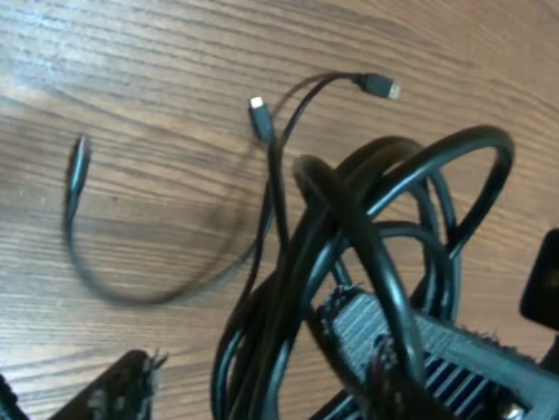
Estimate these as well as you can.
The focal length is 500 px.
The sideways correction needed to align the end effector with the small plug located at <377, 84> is 3.5 inches right.
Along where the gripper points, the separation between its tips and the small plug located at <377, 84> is 13.3 inches.
